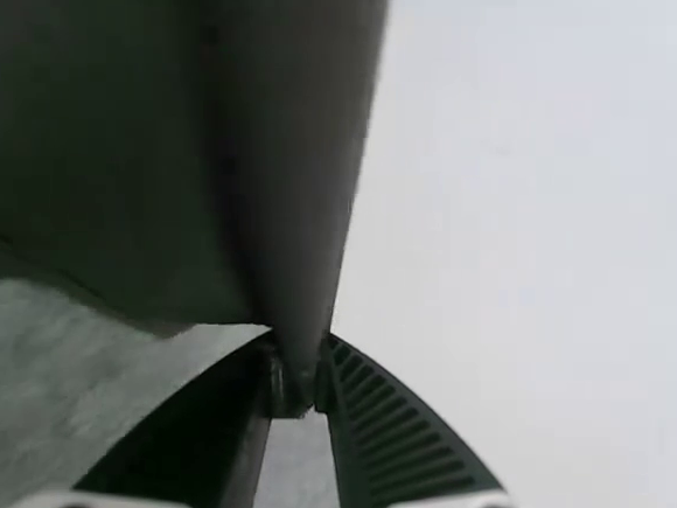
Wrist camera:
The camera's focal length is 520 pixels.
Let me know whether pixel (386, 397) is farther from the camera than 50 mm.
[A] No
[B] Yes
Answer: B
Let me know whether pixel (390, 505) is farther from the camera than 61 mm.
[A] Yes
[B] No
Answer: A
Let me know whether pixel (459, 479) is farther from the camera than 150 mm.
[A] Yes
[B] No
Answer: B
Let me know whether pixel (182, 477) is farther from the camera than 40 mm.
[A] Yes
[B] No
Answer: A
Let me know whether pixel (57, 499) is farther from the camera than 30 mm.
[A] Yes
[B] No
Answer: A
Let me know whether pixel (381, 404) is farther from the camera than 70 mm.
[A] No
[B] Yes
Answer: B
